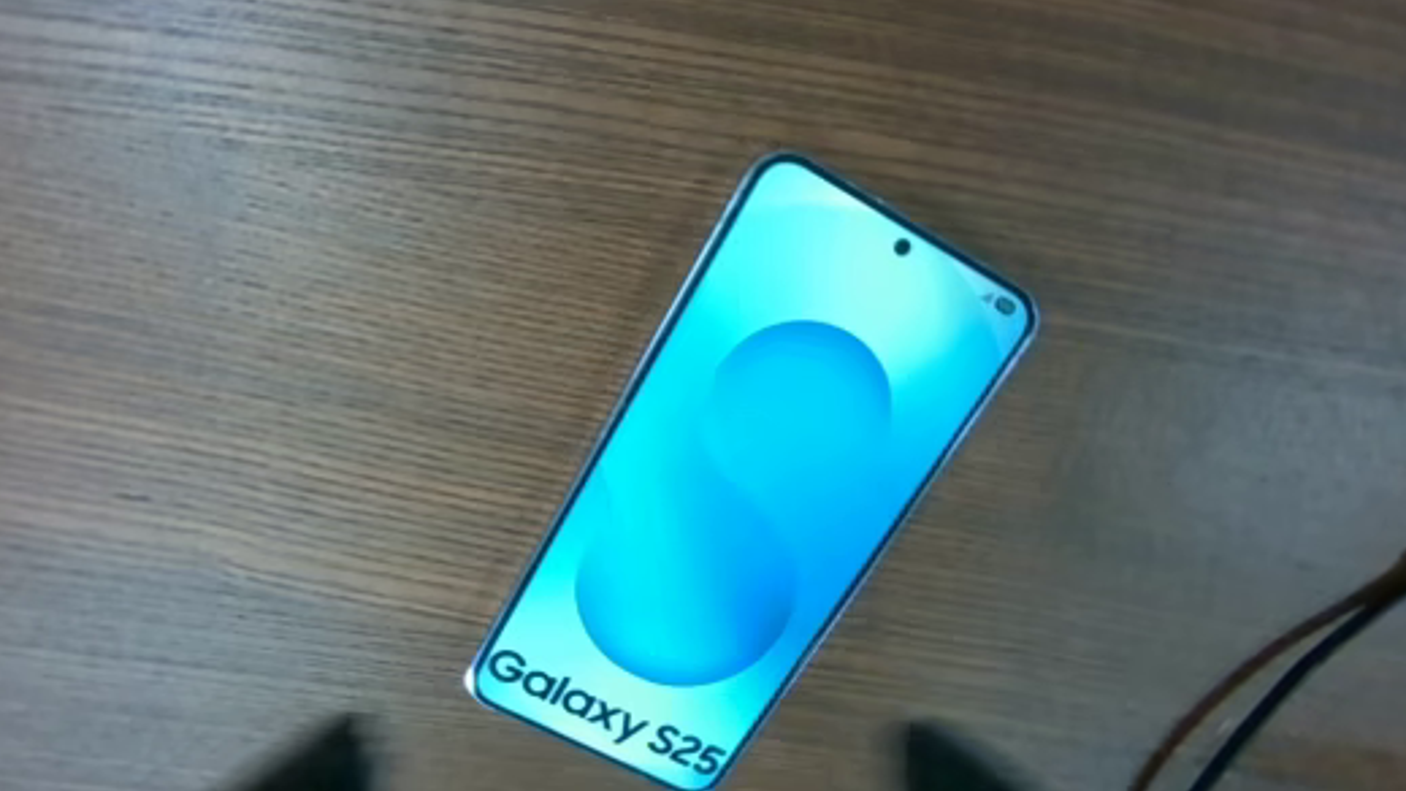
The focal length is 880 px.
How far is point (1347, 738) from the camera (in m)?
0.236
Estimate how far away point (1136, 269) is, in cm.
19.7
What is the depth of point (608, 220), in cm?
19.0
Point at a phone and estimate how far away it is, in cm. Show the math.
Position in the image: (841, 342)
Endpoints: (592, 749), (909, 222)
Span in the image = √((909 − 592)² + (749 − 222)²) = 615 px
True span ≈ 14.9 cm
Depth = focal length × true span ÷ span in the image = 880 × 14.9 ÷ 615 = 21.3 cm
